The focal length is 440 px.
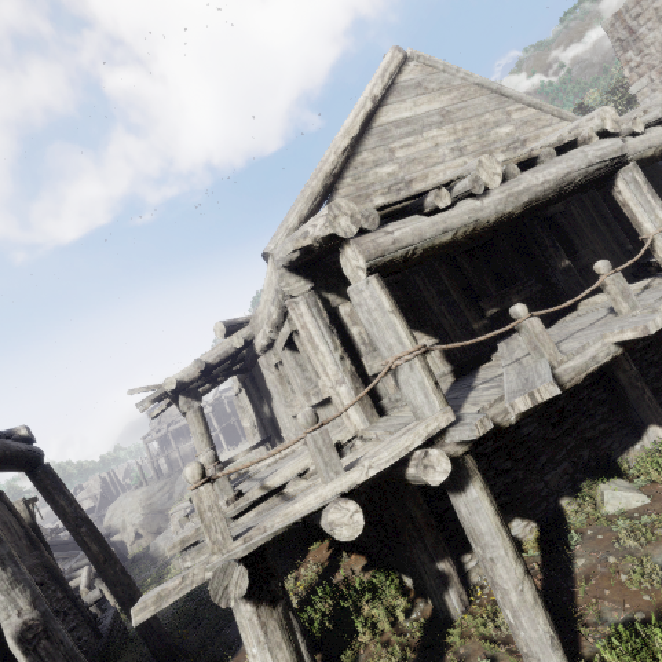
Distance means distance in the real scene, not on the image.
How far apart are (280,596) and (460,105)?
9.35m

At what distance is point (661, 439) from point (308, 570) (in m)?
7.45

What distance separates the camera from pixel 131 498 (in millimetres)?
49425

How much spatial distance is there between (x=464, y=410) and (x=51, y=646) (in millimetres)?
5125

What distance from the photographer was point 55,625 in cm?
471

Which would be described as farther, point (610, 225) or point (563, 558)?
point (610, 225)

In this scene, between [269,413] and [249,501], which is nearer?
[249,501]

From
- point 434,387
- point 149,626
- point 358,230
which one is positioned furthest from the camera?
point 149,626

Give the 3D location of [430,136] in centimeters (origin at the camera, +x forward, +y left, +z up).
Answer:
(887, -195, 374)

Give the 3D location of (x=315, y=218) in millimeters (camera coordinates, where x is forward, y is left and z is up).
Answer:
(5281, 169, 1298)

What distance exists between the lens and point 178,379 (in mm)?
10563

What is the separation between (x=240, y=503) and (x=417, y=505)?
2483 mm

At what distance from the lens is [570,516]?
6.73 meters

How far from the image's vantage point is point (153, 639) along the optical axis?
28.1 feet

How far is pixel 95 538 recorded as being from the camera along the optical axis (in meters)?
8.81

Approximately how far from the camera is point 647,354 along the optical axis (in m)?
8.55

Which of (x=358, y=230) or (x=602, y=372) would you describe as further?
(x=602, y=372)

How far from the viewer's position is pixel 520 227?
8.29m

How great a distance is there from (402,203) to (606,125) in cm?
323

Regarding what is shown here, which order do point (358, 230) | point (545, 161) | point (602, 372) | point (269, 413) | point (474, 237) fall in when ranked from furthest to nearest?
point (269, 413)
point (602, 372)
point (545, 161)
point (474, 237)
point (358, 230)

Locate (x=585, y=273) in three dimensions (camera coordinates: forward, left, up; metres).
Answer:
(8.77, -5.10, 1.13)

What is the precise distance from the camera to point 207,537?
3.63 metres

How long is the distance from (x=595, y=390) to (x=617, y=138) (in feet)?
13.6
